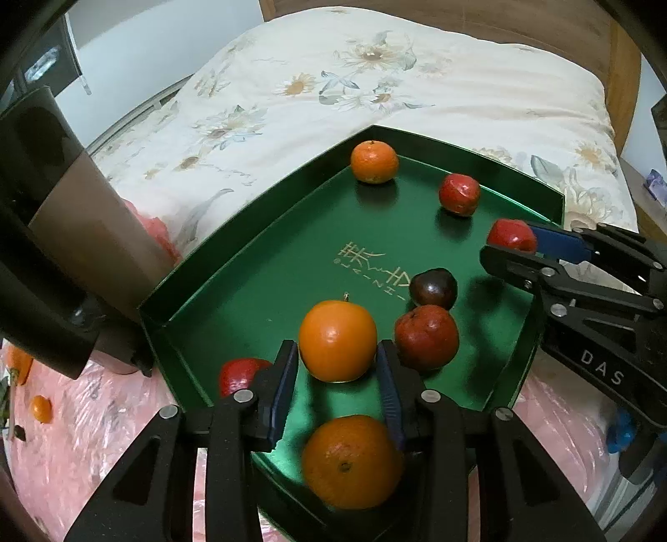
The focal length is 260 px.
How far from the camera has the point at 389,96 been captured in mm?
336

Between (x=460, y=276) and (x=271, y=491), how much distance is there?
0.175 meters

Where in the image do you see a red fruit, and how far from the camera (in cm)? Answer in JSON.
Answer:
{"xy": [512, 235], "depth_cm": 11.8}

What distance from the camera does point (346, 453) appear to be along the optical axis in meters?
0.081

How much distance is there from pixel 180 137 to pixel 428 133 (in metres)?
0.499

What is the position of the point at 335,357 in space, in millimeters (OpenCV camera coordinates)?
(0, 31, 103)

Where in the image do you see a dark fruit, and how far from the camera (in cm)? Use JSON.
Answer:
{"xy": [432, 288], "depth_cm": 13.2}

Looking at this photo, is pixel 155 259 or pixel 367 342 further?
pixel 155 259

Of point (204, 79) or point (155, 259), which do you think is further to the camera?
point (204, 79)

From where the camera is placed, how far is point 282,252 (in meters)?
0.197

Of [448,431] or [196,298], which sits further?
[196,298]

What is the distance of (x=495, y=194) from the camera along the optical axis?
20.3cm

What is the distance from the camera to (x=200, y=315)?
0.176 meters

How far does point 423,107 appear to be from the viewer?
12.05 inches

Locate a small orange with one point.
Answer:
(42, 408)

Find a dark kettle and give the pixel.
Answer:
(84, 234)

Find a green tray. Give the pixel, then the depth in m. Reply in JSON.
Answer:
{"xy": [258, 266], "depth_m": 0.193}

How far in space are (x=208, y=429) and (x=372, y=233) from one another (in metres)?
0.170

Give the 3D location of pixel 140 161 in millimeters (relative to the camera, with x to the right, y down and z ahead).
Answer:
(-464, -287, 427)

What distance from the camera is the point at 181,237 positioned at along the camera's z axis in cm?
23.5

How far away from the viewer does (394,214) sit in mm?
202

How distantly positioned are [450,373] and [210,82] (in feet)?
3.106
